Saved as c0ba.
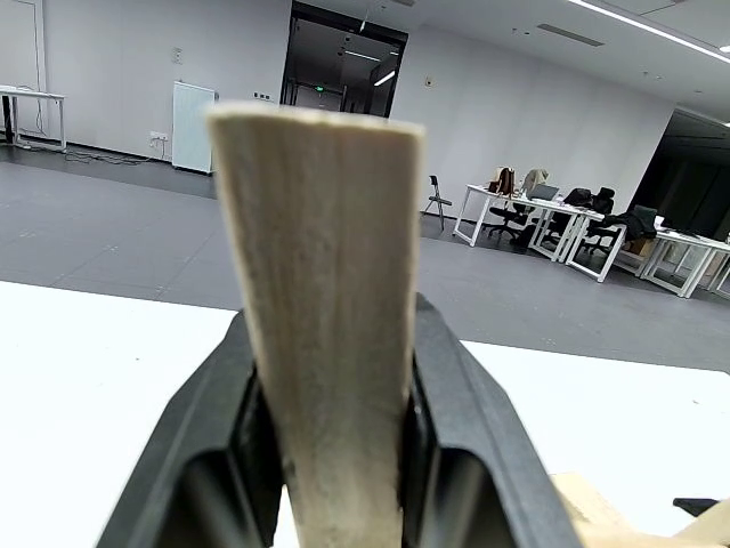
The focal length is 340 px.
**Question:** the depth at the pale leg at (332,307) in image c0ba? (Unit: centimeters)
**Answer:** 5.5 centimetres

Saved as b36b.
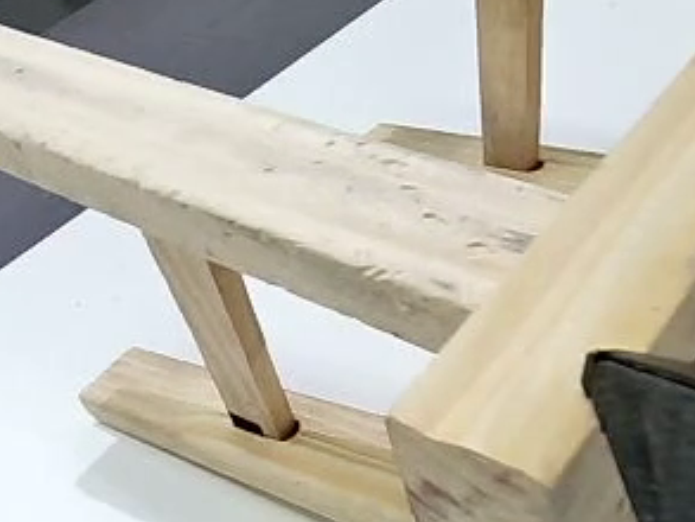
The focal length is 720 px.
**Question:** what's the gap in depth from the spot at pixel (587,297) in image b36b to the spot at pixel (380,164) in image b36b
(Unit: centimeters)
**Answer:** 4.1 centimetres

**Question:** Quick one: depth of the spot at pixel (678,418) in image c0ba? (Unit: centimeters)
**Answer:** 43.2 centimetres

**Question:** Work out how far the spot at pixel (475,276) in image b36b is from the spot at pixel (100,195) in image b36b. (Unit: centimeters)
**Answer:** 9.8 centimetres

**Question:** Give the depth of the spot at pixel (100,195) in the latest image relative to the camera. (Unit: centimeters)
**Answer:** 18.1 centimetres

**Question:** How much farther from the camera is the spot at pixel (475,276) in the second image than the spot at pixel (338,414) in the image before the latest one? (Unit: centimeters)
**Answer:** 8.1 centimetres

